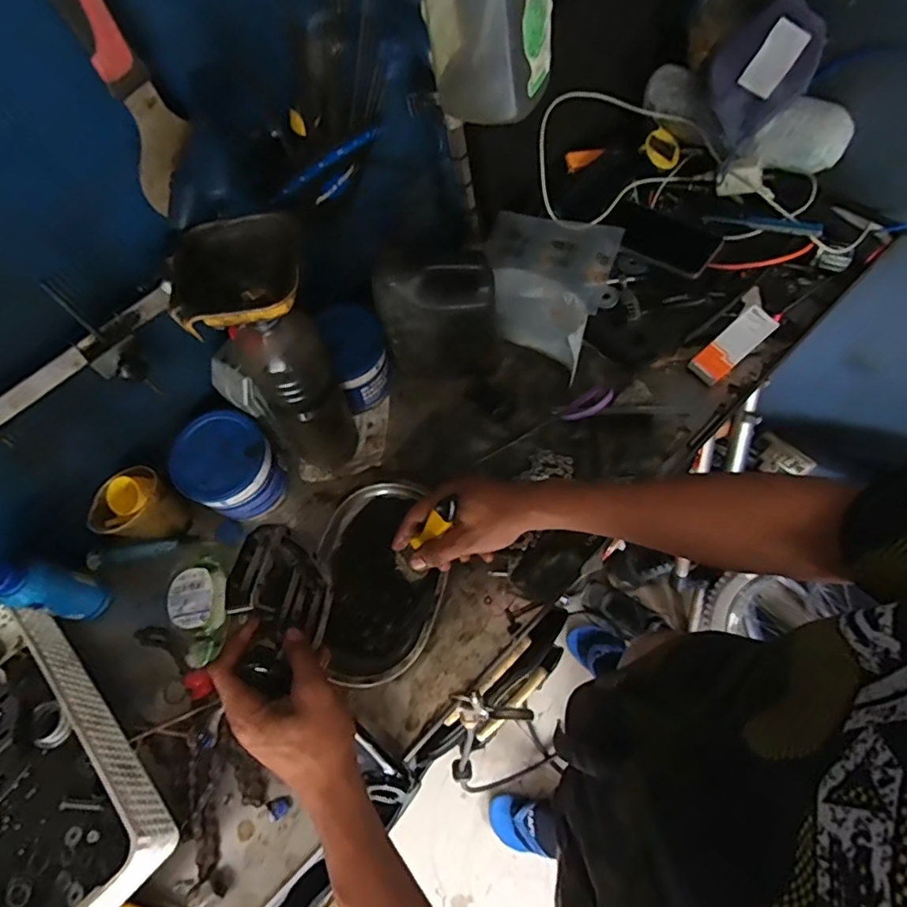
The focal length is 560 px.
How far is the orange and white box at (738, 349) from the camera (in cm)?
67.8
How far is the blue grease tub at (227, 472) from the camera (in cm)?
64.8
